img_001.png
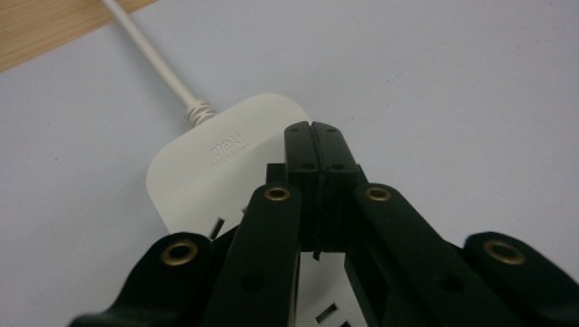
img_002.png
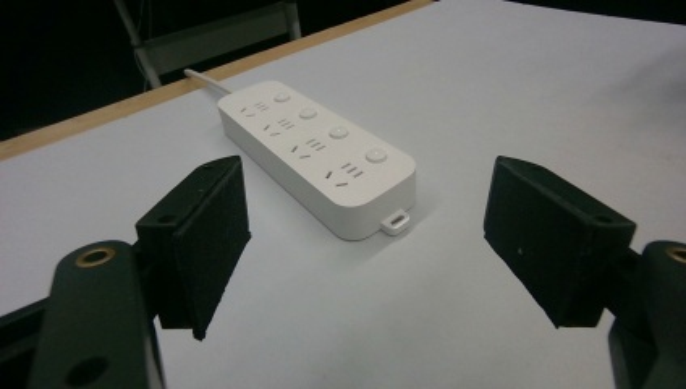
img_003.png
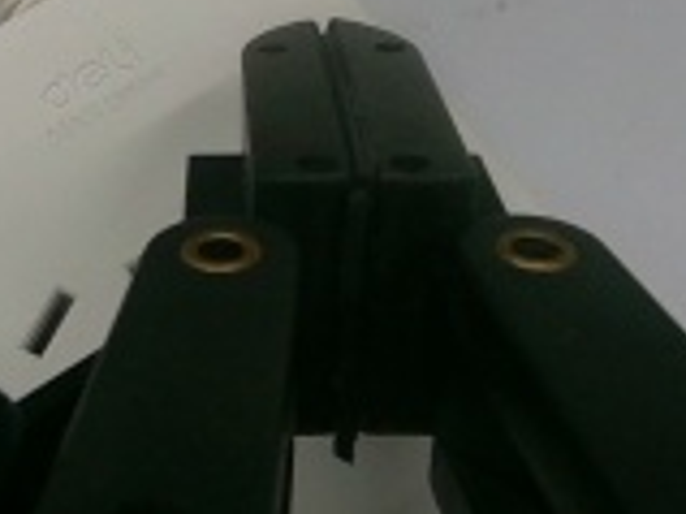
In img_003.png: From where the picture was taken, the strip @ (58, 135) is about 11 centimeters away.
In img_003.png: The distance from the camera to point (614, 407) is 6 centimeters.
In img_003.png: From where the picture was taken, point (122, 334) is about 7 centimeters away.
